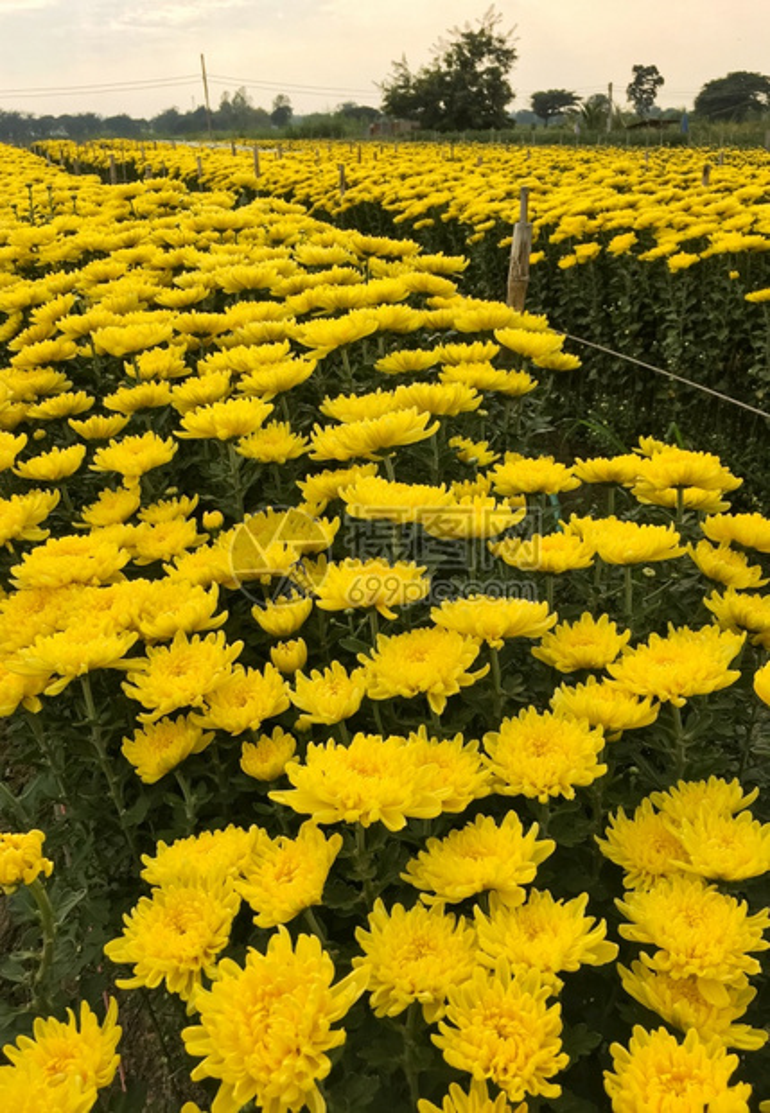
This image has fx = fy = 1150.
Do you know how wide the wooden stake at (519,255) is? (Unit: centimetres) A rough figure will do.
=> 3 centimetres.
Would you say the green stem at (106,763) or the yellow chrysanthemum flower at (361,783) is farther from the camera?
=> The green stem.
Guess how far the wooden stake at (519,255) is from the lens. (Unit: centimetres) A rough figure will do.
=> 220 centimetres.
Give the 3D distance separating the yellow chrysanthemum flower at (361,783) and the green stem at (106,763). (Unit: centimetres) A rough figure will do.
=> 24 centimetres.
